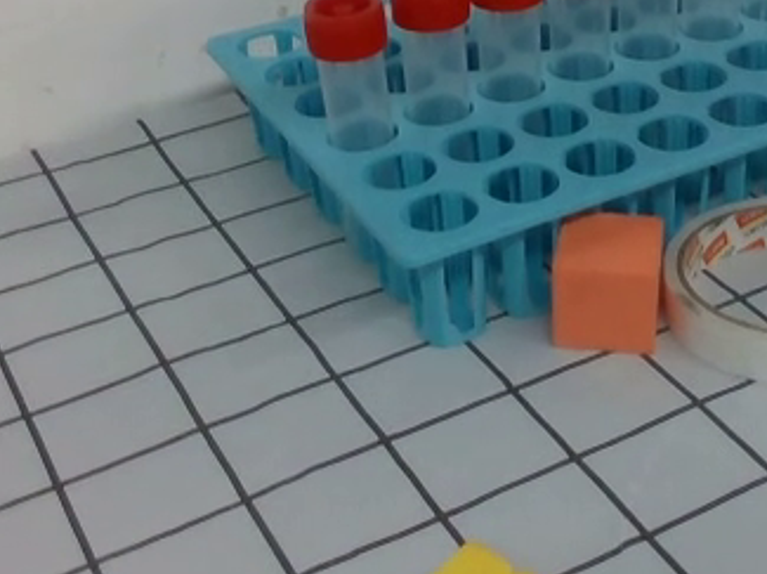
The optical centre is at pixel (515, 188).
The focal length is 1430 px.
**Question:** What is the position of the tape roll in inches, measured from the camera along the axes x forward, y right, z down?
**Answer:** [19.2, 2.9, 2.0]

